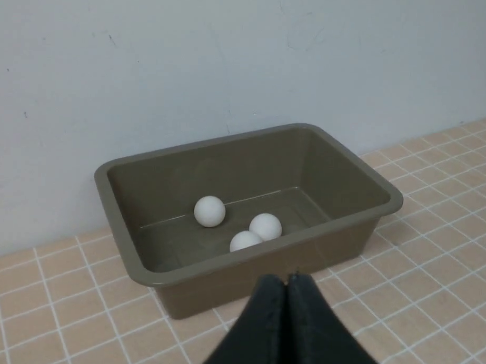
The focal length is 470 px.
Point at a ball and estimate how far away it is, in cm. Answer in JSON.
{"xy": [209, 207], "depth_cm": 59.7}
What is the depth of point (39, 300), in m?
0.510
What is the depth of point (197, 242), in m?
0.593
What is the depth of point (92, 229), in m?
0.615
